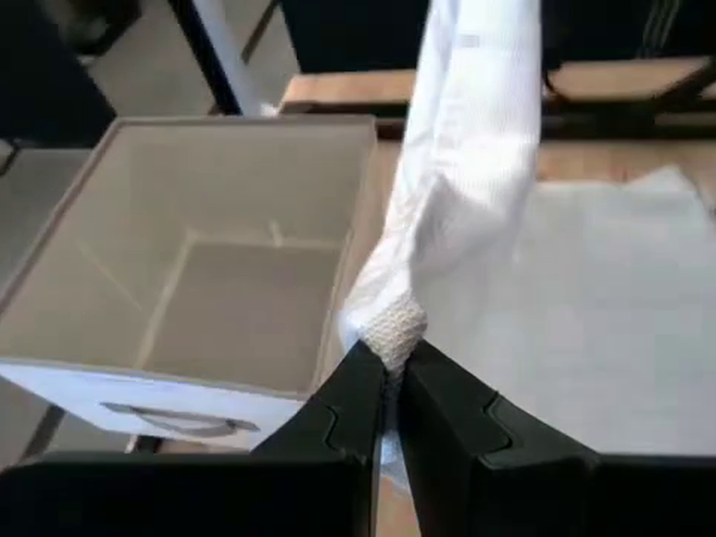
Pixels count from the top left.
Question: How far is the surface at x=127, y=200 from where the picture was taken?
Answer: 549 mm

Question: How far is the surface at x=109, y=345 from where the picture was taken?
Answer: 530 mm

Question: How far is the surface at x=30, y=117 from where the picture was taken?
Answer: 2299 mm

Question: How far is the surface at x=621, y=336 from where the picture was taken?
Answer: 514 mm

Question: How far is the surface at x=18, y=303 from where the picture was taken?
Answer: 414 mm

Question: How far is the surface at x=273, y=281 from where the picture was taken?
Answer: 623 mm

